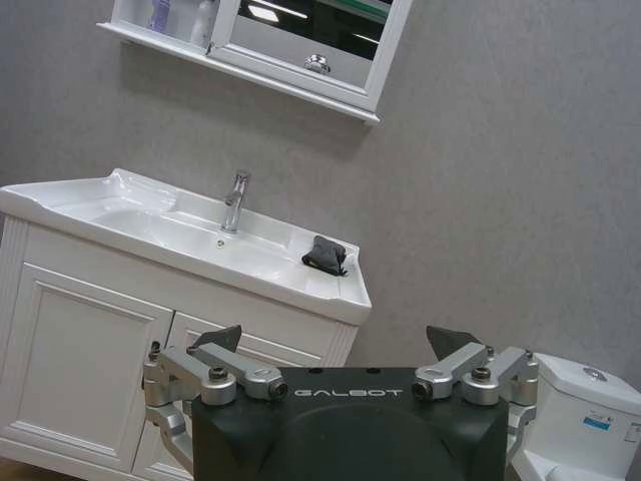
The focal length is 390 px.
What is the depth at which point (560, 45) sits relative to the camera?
1.077m

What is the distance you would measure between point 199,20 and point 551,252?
1.247 meters

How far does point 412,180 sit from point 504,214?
299 millimetres

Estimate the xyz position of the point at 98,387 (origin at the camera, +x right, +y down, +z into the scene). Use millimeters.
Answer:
(-477, 322, 842)

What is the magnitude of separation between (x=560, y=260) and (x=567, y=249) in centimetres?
3.9

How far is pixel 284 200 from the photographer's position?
46.98 inches

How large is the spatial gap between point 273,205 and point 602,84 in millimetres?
1005

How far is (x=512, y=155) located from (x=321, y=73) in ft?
1.989

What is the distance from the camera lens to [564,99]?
3.611 ft

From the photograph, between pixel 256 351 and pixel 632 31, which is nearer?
pixel 256 351

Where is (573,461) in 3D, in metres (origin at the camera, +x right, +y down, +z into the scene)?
(0.740, 0.635, 1.098)

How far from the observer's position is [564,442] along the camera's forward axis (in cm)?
108.8

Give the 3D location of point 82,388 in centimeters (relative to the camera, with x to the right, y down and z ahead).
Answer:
(-51.5, 32.6, 84.4)

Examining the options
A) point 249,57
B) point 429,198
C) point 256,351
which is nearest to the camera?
point 256,351

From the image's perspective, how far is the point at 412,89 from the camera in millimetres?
1119

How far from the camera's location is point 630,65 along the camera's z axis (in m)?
1.075

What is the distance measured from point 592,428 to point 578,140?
32.32 inches

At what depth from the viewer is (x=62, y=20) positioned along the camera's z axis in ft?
3.670

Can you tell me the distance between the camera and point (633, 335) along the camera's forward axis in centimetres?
121.0

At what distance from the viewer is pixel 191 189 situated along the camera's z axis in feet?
3.932

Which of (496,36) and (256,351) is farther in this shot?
(496,36)

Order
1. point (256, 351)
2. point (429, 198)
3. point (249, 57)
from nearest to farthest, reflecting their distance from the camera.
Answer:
1. point (256, 351)
2. point (249, 57)
3. point (429, 198)

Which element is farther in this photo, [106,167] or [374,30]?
[106,167]
